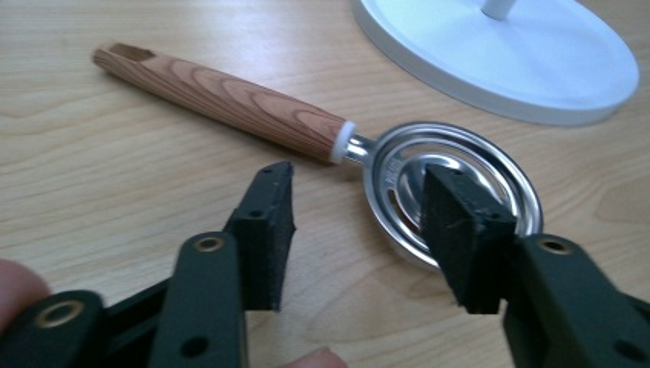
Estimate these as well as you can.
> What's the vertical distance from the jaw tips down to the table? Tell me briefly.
To bring its tips level with the table, the hand must descend 2.3 cm.
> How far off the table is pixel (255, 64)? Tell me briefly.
Pixel (255, 64) is 0.0 cm above the table.
